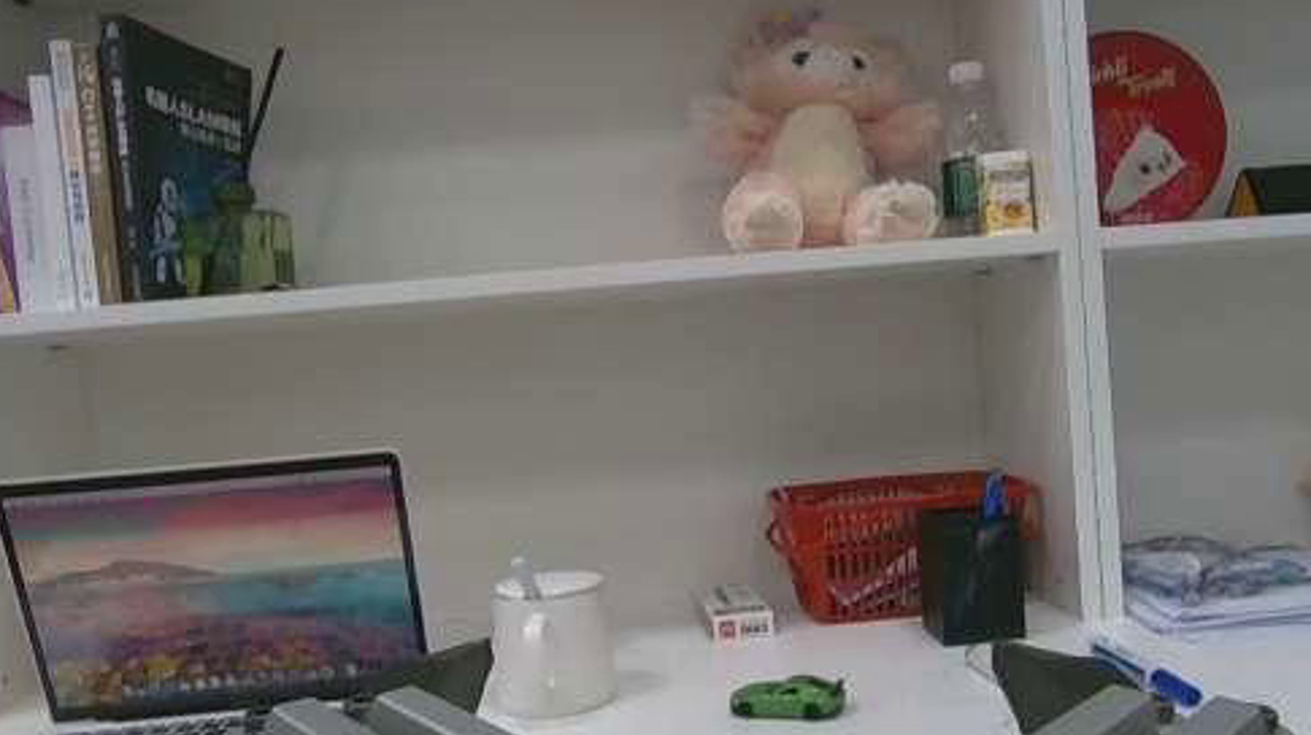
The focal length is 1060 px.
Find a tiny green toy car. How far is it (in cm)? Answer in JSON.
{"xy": [804, 695], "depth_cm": 75.1}
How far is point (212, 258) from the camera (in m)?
1.001
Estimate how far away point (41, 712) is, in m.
0.916
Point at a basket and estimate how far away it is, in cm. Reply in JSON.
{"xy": [847, 533], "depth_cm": 99.0}
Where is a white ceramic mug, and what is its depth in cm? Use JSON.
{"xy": [552, 641], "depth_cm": 79.3}
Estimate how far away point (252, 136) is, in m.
1.097
